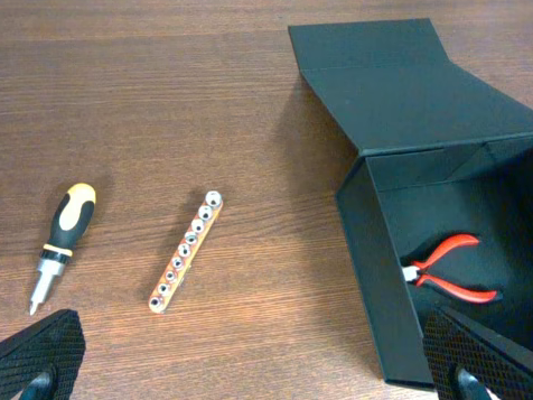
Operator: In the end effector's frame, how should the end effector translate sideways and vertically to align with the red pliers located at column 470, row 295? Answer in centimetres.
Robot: right 19.9cm / down 15.5cm
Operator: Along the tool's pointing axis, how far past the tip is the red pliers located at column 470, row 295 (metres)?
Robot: about 0.191m
